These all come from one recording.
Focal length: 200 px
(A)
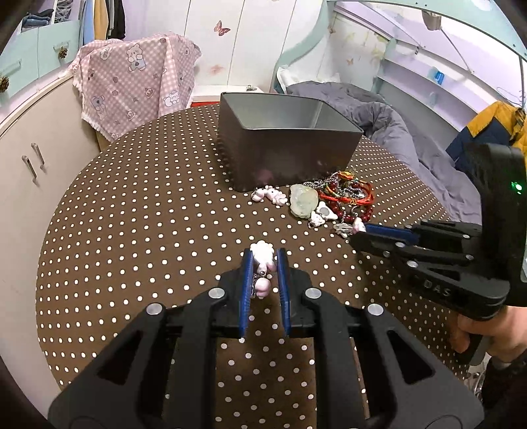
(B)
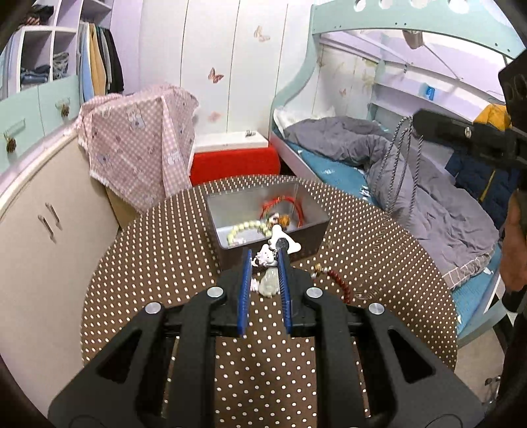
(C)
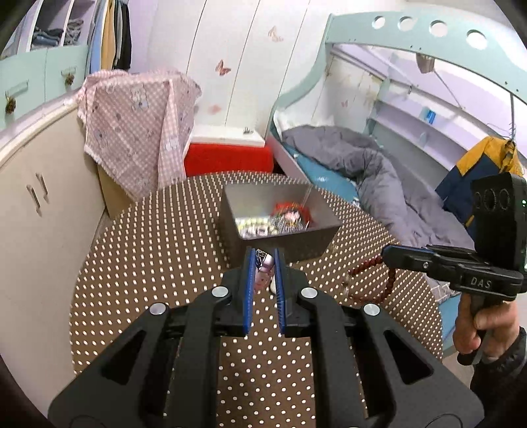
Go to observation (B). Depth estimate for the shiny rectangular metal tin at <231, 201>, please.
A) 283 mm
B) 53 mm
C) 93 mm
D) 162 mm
A

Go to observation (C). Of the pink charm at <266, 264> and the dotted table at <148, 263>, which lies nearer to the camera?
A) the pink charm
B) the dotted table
A

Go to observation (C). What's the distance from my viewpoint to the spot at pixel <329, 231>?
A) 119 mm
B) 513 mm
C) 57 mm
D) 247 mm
D

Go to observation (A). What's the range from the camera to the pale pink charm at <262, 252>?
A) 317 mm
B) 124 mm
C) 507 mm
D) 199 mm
B

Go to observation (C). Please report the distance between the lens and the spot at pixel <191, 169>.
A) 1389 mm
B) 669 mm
A

